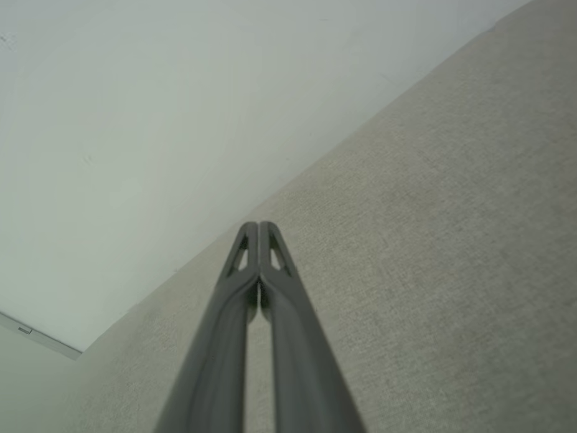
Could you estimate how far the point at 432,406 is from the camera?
15.8 cm

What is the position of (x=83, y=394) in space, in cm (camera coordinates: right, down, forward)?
(-32.9, 28.7, 44.9)

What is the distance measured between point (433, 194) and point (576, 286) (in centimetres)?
10.9

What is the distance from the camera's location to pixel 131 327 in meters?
0.498

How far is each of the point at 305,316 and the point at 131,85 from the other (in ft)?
1.969

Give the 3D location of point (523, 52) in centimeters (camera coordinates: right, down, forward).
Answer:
(22.0, -15.4, 29.8)

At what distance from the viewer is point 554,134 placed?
0.213 meters

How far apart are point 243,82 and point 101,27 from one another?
0.256 m

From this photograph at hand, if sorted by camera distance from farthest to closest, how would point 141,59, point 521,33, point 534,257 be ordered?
point 141,59, point 521,33, point 534,257

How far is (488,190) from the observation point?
0.711ft

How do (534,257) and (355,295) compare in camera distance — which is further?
(355,295)

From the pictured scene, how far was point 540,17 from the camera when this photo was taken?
326 mm

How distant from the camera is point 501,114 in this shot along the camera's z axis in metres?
0.259

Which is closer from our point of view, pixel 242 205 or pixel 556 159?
pixel 556 159

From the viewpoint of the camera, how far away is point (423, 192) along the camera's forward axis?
254 mm

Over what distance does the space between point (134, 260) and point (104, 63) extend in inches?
17.62

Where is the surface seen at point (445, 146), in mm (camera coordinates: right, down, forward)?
(134, -61, 276)

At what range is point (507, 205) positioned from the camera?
201mm

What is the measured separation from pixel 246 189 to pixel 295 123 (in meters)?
0.169

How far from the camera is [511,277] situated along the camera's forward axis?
6.83 inches

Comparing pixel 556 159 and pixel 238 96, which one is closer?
pixel 556 159

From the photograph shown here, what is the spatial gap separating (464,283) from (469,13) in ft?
1.802

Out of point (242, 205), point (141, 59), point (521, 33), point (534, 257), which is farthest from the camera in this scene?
point (242, 205)
